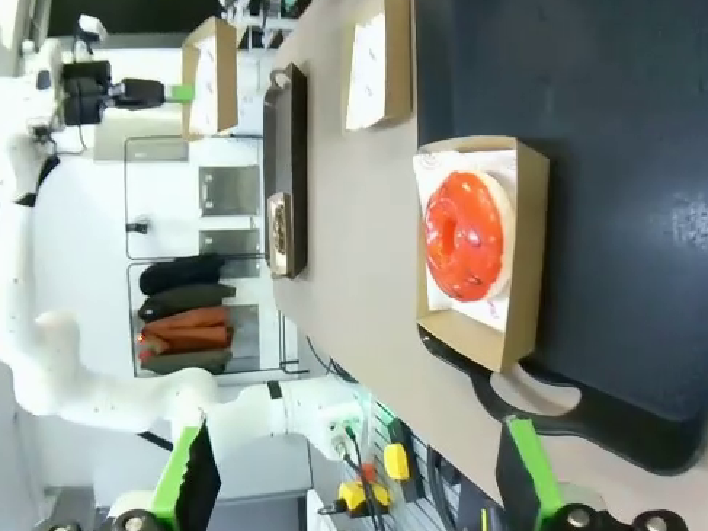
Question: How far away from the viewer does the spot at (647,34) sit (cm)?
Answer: ~22.9 centimetres

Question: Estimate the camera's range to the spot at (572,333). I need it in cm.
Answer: ~30.1 centimetres

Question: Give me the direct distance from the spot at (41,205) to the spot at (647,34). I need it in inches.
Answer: ~178.7 inches

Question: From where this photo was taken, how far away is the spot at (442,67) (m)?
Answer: ~0.420 metres

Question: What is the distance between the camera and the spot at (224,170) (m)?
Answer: ~4.291 metres

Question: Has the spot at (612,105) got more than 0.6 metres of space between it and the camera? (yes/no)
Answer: no

